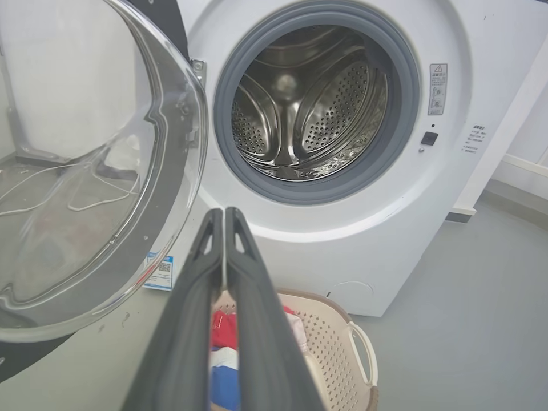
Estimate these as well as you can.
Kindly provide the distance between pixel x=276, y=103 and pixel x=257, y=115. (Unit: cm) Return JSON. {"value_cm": 6.4}
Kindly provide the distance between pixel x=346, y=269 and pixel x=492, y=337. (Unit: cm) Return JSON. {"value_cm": 51.1}
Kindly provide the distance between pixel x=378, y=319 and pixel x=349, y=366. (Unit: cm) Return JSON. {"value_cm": 29.2}
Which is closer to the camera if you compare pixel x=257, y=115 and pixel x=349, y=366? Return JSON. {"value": "pixel x=349, y=366"}
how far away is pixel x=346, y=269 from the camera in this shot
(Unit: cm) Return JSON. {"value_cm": 64.8}
